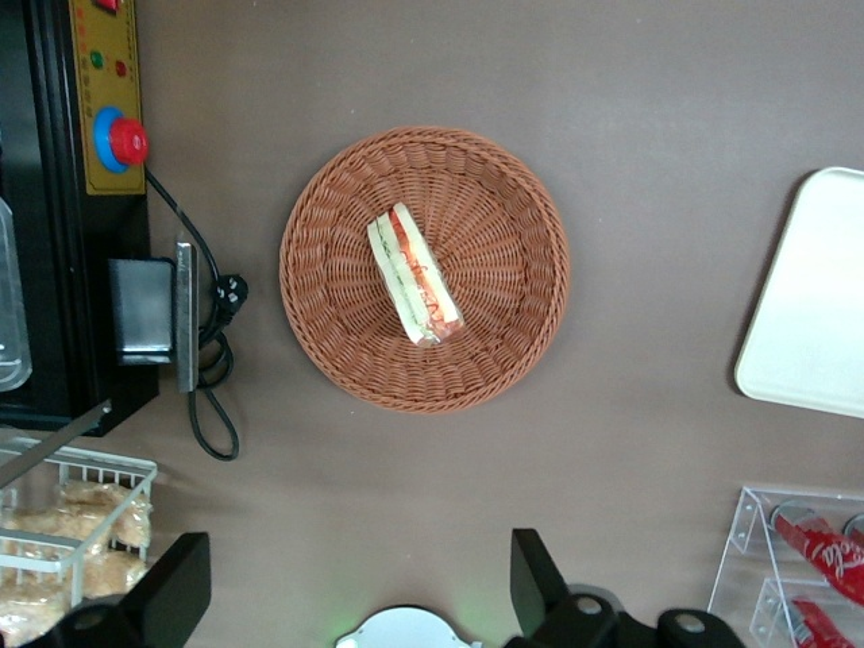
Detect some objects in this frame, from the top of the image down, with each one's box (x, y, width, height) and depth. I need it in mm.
1. black machine: [0, 0, 158, 435]; 423 mm
2. round wicker basket: [279, 127, 291, 286]; 559 mm
3. white tray: [736, 167, 128, 250]; 602 mm
4. clear acrylic container: [0, 200, 32, 192]; 475 mm
5. wrapped sandwich: [367, 202, 97, 145]; 467 mm
6. white plastic basket: [0, 437, 158, 169]; 629 mm
7. plastic-wrapped bread: [59, 481, 92, 66]; 605 mm
8. clear acrylic container: [707, 486, 157, 162]; 681 mm
9. red soda can: [771, 502, 93, 103]; 575 mm
10. plastic-wrapped bread: [82, 551, 65, 47]; 587 mm

